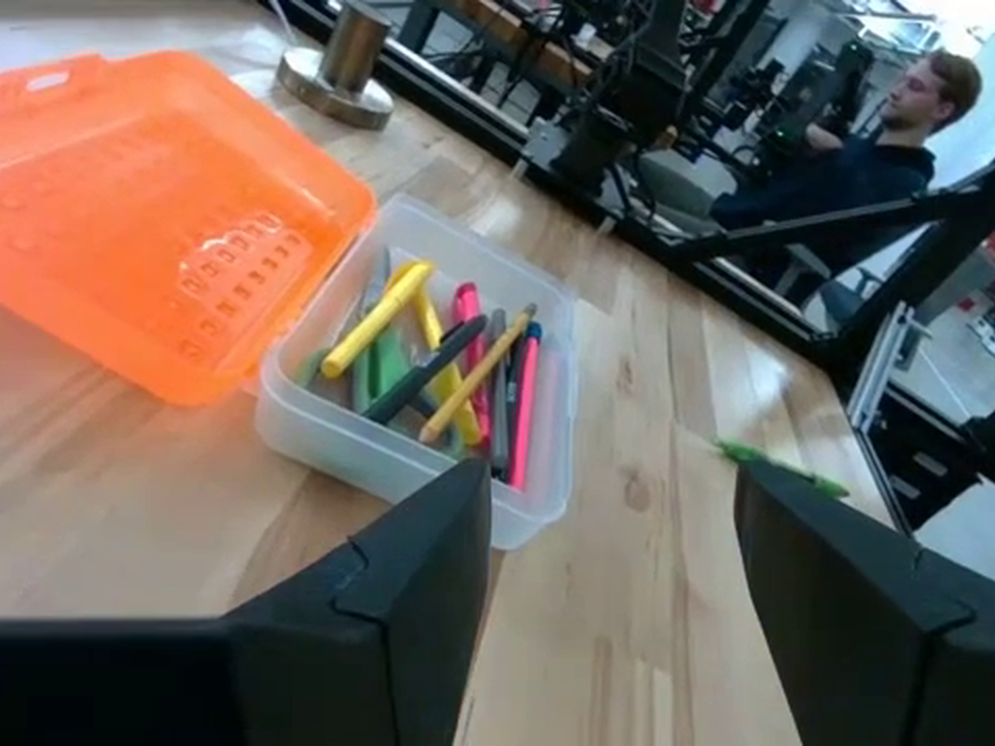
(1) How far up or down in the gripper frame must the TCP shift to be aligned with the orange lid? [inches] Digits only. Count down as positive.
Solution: -1.2
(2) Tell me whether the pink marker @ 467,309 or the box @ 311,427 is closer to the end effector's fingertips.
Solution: box
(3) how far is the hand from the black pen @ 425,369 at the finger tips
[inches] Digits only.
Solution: 8.8
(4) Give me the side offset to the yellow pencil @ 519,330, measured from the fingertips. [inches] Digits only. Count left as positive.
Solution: 1.5
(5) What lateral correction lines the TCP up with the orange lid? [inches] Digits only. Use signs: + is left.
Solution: 8.7
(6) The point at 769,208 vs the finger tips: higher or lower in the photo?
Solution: Higher.
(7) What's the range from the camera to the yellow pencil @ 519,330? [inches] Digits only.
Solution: 15.8
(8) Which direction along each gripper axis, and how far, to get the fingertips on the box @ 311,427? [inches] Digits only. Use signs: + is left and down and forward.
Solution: 4.0, 1.8, 5.0
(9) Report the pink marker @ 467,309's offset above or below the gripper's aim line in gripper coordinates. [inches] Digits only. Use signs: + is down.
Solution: 1.6
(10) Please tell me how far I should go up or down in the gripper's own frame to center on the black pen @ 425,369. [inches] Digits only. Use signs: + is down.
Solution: 1.9
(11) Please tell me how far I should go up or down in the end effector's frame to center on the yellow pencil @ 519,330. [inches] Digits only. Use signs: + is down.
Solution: 2.1
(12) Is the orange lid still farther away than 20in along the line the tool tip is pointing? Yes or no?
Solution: No.
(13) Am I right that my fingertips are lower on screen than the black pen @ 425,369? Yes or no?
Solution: Yes.
